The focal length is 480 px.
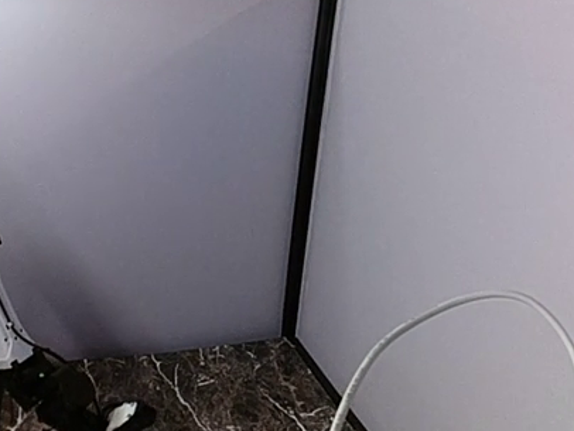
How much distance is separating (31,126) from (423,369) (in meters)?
0.87

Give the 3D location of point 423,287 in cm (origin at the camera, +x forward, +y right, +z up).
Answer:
(77.3, 22.4, -12.0)

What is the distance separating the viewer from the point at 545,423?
531 mm

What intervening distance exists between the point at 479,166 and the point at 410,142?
172 millimetres

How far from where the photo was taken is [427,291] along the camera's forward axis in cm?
76.4

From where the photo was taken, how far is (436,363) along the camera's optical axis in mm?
742

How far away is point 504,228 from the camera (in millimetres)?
608

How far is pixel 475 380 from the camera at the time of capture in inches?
25.86

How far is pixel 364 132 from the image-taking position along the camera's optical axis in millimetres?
932

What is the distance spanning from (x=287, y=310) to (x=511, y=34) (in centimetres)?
90.0

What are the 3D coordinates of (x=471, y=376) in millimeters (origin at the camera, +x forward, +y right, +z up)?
(664, 273, -244)

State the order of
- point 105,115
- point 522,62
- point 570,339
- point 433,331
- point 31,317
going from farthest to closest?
point 31,317
point 105,115
point 433,331
point 522,62
point 570,339

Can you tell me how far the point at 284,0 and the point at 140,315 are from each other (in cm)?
79.2

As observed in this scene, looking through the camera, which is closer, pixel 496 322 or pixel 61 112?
pixel 496 322

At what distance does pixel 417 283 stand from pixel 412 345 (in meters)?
0.11

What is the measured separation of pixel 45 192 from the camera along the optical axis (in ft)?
3.04

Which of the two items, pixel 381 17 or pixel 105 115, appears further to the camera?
pixel 105 115

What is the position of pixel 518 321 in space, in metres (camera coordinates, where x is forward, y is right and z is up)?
(0.584, 0.306, -0.143)

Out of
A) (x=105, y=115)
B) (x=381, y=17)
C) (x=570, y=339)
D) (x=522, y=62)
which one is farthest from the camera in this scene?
(x=105, y=115)

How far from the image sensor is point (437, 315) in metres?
0.74

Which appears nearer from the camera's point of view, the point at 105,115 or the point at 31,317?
the point at 105,115

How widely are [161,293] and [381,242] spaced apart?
538 mm

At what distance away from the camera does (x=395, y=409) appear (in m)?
0.84
